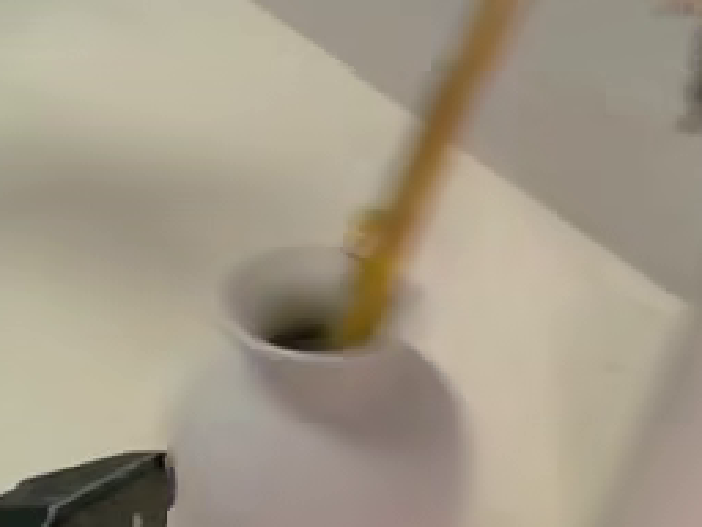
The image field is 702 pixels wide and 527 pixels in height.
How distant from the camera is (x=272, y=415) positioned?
0.233 m

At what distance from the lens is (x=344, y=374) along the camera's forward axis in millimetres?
228

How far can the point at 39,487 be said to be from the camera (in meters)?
0.085

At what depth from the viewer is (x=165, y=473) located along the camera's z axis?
104mm

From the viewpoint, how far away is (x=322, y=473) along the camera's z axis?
23.6 cm

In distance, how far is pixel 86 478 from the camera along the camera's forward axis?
9.0 centimetres
